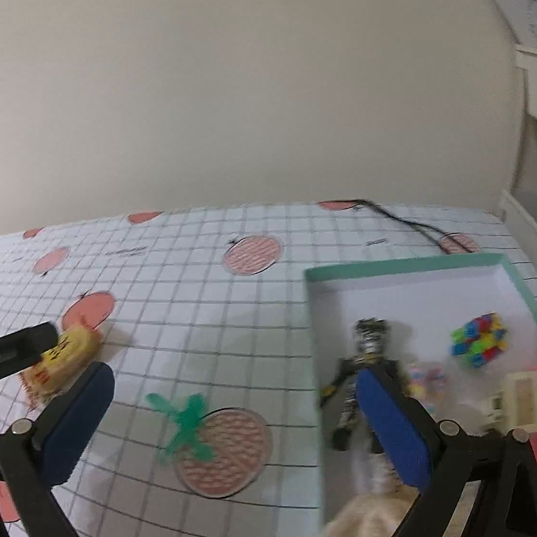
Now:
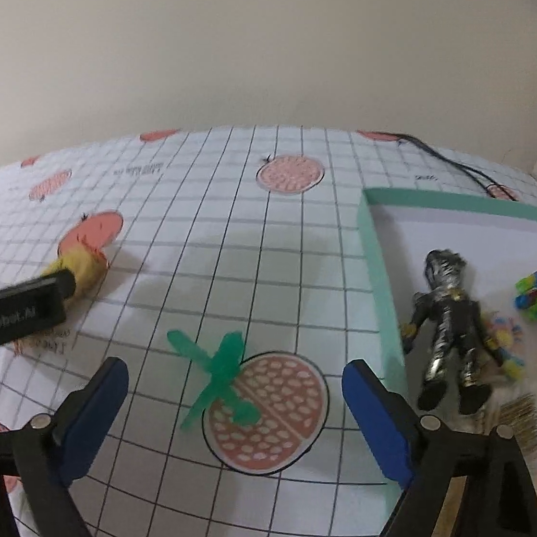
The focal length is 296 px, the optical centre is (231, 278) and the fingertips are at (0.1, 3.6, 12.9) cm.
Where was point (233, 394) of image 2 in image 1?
[197, 439]
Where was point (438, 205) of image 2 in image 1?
[379, 273]
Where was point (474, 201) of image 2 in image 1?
[413, 263]
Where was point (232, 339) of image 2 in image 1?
[197, 398]
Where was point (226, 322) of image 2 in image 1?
[194, 385]
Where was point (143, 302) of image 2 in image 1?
[131, 371]
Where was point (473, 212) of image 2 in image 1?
[415, 272]
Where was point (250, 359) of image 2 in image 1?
[210, 413]
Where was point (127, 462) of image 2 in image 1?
[119, 489]
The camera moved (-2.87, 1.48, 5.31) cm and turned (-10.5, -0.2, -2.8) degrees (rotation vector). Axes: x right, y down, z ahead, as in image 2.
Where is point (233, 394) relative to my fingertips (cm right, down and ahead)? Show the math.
Same point in image 1: (197, 439)
Lens distortion: too large to triangulate
Depth ≈ 14.7 cm
Right of the camera ≈ 0.1 cm
Down from the camera ≈ 6.1 cm
Offset = (right, down, depth) − fingertips = (0.1, 6.1, 14.7) − (0.1, 3.6, 12.9) = (0.0, 2.5, 1.8) cm
Between the fingers? no
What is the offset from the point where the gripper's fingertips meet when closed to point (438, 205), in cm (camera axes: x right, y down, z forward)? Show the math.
Same point in image 1: (379, 273)
Lens distortion: too large to triangulate
Depth ≈ 18.7 cm
Right of the camera ≈ 16.3 cm
Down from the camera ≈ -5.7 cm
Offset = (right, down, depth) − fingertips = (16.3, -5.7, 18.7) − (0.1, 3.6, 12.9) = (16.2, -9.3, 5.8) cm
Between the fingers? no
